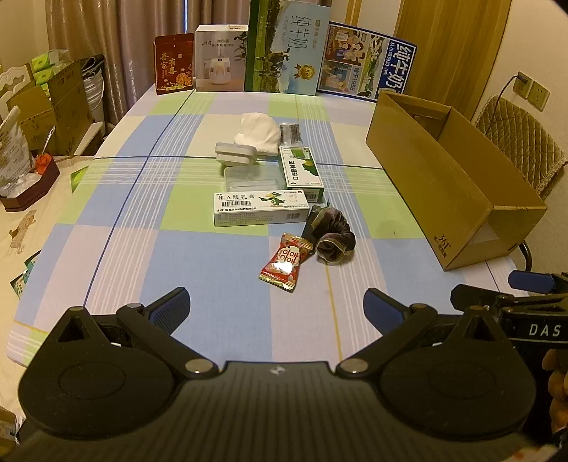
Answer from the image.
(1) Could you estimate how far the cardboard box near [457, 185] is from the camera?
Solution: 29.0cm
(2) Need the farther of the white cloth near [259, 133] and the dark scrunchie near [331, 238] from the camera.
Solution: the white cloth
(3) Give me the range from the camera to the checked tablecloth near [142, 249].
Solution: 30.6cm
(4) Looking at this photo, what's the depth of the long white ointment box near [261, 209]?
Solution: 33.9cm
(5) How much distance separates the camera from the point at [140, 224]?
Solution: 33.3cm
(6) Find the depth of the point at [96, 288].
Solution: 25.8cm
